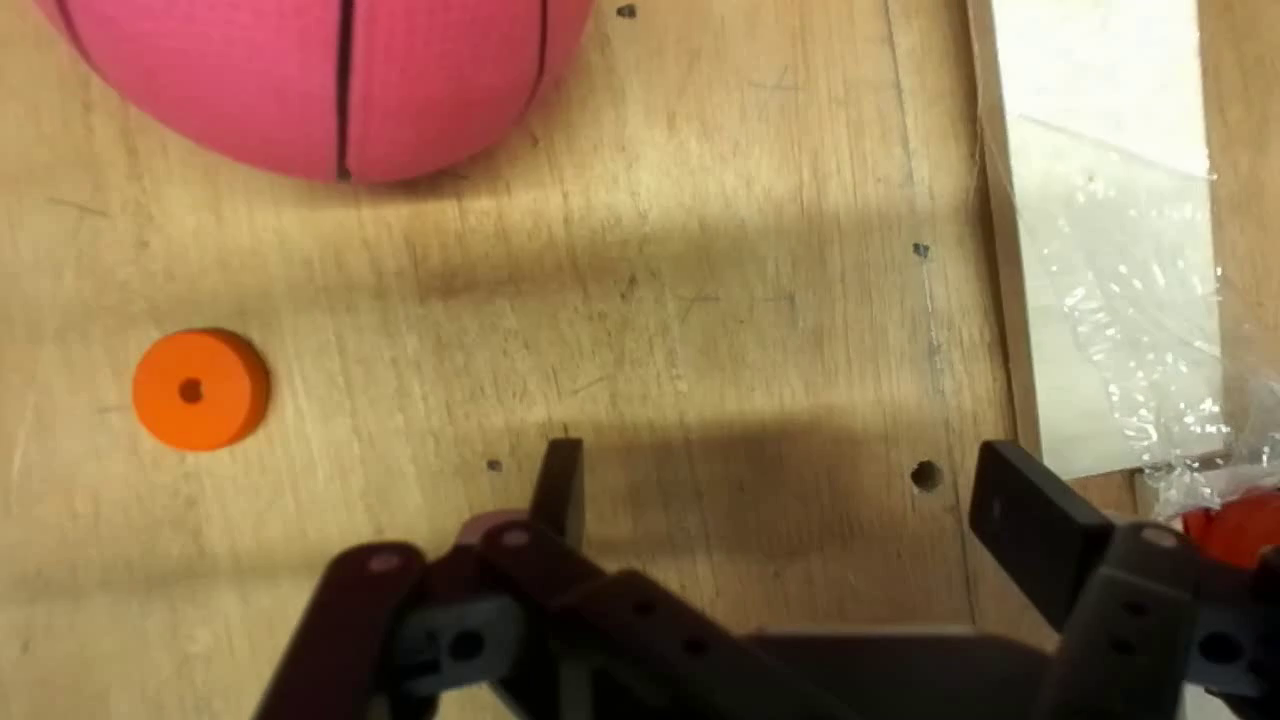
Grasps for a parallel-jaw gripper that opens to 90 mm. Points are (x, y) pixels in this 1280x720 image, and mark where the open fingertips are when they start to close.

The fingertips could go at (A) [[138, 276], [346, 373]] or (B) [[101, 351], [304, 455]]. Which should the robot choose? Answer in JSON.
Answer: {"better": "B", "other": "slips"}

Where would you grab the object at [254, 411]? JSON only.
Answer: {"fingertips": [[194, 290], [224, 483]]}

